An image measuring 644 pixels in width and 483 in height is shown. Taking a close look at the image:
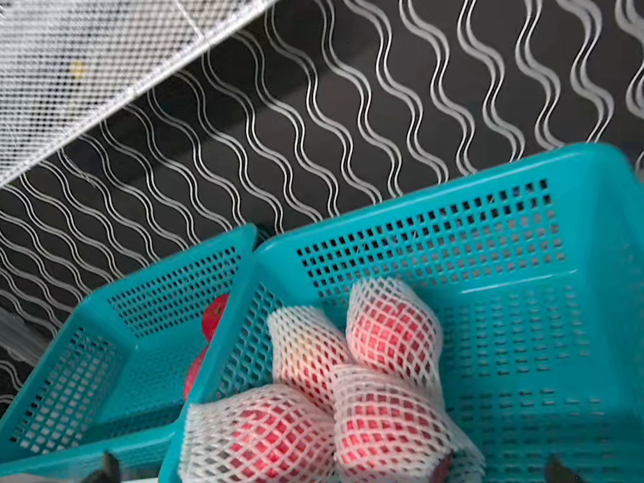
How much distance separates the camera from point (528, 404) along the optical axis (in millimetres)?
323

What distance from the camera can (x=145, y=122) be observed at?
1.665ft

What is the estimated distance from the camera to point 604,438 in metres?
0.280

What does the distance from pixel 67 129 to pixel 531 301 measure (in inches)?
16.48

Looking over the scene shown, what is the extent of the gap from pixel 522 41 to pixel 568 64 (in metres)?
0.048

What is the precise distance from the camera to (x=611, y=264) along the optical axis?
0.304m

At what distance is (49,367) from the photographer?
598 mm

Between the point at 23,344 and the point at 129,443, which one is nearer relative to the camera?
the point at 129,443

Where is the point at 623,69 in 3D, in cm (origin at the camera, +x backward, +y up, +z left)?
(-38.1, 14.5, -27.3)

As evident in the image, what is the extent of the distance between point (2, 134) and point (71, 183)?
21.4 cm

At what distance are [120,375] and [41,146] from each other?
1.334ft

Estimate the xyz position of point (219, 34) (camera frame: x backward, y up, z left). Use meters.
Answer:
(-0.290, 0.128, 0.067)

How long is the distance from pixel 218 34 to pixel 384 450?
0.912 ft

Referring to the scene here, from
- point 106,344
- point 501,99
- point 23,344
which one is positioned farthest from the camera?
point 23,344

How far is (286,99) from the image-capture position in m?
0.459

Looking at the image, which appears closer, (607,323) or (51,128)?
(607,323)

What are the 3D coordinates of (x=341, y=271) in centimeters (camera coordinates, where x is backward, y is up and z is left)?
(-45.8, -3.0, -2.1)

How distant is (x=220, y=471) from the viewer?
0.980ft

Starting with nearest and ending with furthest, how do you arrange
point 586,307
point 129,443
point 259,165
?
point 586,307, point 129,443, point 259,165

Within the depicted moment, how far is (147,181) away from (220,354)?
26.9 centimetres

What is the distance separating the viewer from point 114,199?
1.921 feet

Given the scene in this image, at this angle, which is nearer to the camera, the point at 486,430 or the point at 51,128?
the point at 486,430

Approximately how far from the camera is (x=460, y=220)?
1.275 ft
